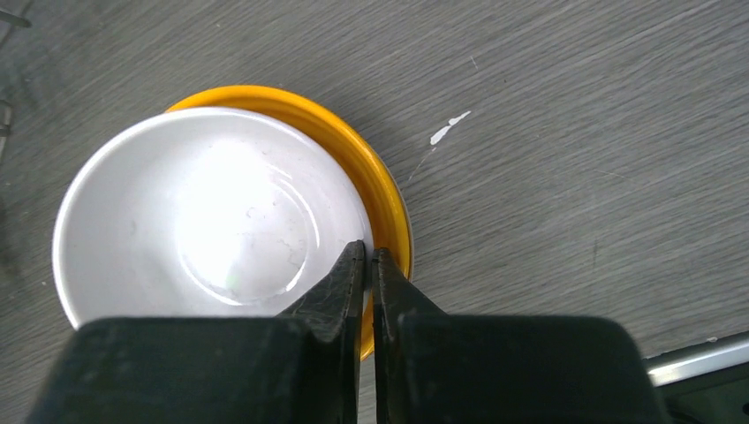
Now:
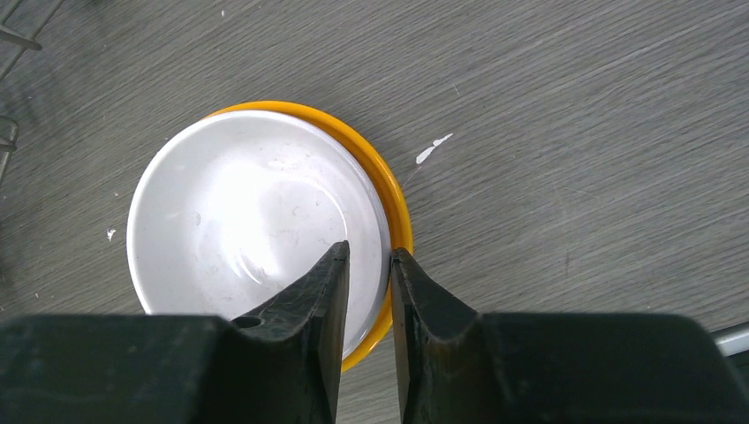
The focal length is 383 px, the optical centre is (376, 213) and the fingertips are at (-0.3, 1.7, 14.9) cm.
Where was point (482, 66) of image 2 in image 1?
[503, 36]
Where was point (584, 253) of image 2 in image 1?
[614, 240]
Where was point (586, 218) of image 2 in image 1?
[617, 203]
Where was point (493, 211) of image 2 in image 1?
[514, 195]
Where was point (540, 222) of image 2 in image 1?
[567, 207]
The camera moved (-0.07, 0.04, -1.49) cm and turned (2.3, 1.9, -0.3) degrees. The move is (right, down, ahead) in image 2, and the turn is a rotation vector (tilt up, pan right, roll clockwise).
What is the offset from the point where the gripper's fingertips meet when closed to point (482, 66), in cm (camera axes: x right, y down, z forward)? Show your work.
In image 1: (503, 36)
Lens distortion: small
With the camera's turn undone = (503, 36) rotated by (-2.3, -1.9, 0.3) degrees = (488, 57)
Shift in y = 57 - 66 = -9 px, too small to triangulate
Estimated depth: about 22.1 cm
Right of the camera = (x - centre x) * depth / focal length = (482 - 376) * 22.1 / 383 = 6.1 cm
Down from the camera = (y - centre y) * depth / focal length = (66 - 213) * 22.1 / 383 = -8.5 cm
Offset = (right, down, depth) - fingertips = (6.1, -8.5, 22.1) - (-0.3, 1.7, 14.9) = (6.4, -10.2, 7.2) cm
Would closing now pinch that exact spot? no
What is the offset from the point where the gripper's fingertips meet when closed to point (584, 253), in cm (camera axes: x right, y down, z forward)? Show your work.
In image 1: (614, 240)
Lens distortion: small, but the point shifts too little to triangulate reliably
Estimated depth: about 21.4 cm
Right of the camera = (x - centre x) * depth / focal length = (584 - 376) * 21.4 / 383 = 11.6 cm
Down from the camera = (y - centre y) * depth / focal length = (253 - 213) * 21.4 / 383 = 2.2 cm
Offset = (right, down, depth) - fingertips = (11.6, 2.2, 21.4) - (-0.3, 1.7, 14.9) = (11.9, 0.5, 6.5) cm
Would closing now pinch that exact spot? no
